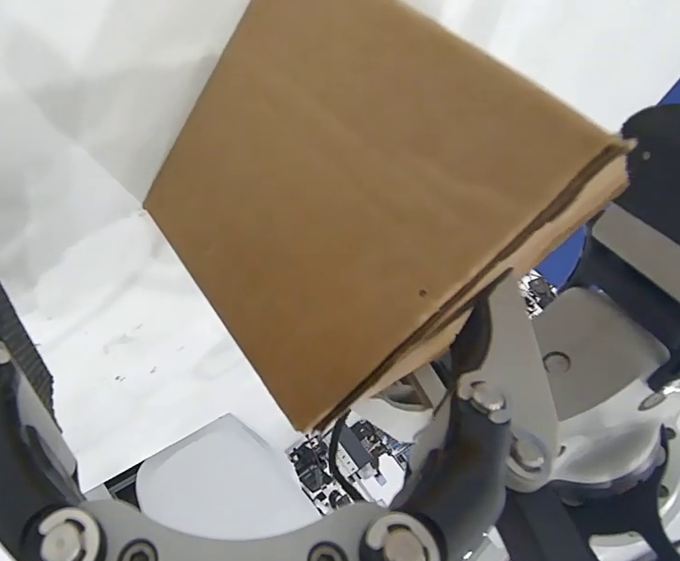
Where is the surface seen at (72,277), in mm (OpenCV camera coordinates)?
(-84, 0, 129)

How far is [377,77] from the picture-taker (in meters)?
0.092

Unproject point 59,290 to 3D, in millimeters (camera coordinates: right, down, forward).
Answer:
(-89, 4, 130)

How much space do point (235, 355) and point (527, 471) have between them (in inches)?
8.87

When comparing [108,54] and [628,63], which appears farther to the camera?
[628,63]

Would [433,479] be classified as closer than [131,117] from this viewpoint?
Yes

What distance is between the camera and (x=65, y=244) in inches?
4.59

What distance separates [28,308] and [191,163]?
0.071 metres

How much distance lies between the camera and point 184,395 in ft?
0.920

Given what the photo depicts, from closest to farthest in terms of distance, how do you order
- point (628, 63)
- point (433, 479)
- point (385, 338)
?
point (433, 479), point (385, 338), point (628, 63)

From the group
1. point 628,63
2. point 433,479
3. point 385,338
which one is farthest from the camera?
point 628,63

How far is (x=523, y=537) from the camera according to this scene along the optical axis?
82 mm

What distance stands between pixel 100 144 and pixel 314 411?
0.084 meters

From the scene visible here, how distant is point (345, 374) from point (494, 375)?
30 millimetres

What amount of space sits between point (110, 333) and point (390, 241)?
0.421 feet

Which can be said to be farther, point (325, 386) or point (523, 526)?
point (325, 386)

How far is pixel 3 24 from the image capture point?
0.216 ft

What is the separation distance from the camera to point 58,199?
0.103 m

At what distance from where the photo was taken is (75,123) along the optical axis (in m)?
0.091

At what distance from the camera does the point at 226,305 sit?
11.6 centimetres

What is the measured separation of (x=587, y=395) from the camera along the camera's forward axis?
0.559ft

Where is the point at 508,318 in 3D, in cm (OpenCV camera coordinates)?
(3.5, 0.8, 10.6)
